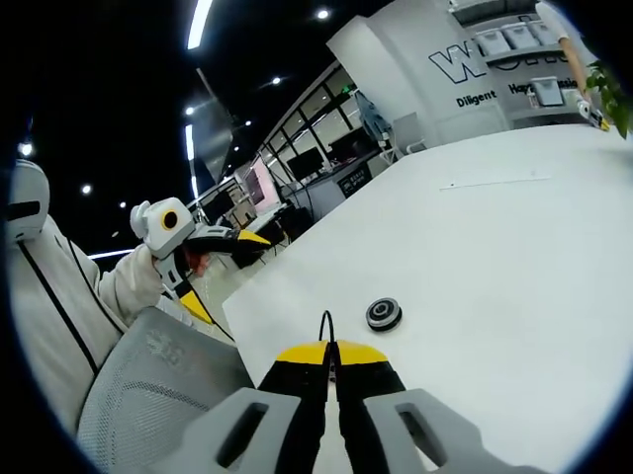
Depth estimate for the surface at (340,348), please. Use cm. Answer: Approx. 9.5 cm.
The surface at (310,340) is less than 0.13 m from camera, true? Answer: Nope.
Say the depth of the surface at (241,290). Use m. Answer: Approx. 0.597 m.
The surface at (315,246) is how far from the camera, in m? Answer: Approx. 0.592 m.
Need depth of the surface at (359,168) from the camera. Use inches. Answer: Approx. 92.7 in.
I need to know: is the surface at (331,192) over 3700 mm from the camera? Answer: Nope.
